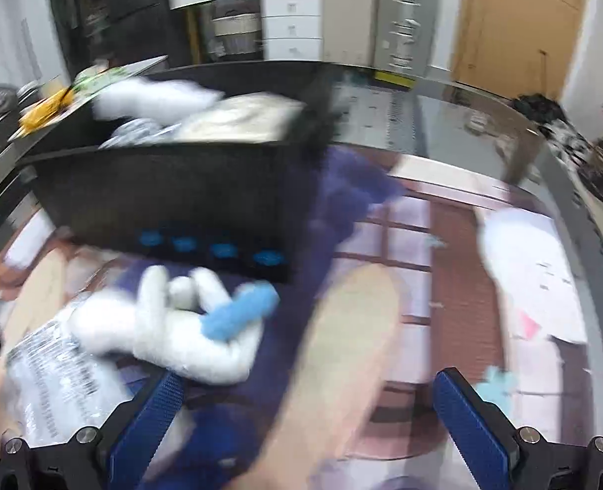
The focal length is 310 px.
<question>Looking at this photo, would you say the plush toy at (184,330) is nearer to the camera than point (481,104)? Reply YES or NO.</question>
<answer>YES</answer>
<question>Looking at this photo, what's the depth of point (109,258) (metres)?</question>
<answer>about 0.161 metres</answer>
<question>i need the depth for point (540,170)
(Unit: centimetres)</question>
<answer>about 26.9 centimetres</answer>
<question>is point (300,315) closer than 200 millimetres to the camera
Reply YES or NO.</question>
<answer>YES</answer>
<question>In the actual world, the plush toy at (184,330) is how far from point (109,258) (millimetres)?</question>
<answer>about 100 millimetres</answer>
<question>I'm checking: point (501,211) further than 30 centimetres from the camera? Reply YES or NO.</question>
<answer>NO</answer>
